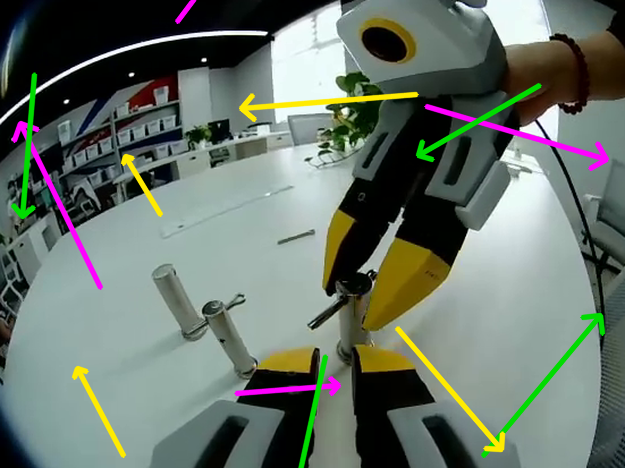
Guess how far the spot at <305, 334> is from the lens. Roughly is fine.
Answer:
approximately 0.2 meters
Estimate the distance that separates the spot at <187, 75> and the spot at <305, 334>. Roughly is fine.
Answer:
approximately 6.1 meters
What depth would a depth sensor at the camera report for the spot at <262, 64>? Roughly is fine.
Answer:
approximately 4.0 meters
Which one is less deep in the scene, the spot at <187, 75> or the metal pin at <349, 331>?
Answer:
the metal pin at <349, 331>
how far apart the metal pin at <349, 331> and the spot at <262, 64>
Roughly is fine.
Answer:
approximately 5.3 meters
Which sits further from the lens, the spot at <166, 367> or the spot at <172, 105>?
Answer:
the spot at <172, 105>
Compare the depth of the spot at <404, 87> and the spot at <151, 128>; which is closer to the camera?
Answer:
the spot at <404, 87>
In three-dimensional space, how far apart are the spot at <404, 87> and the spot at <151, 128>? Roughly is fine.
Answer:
approximately 5.4 meters
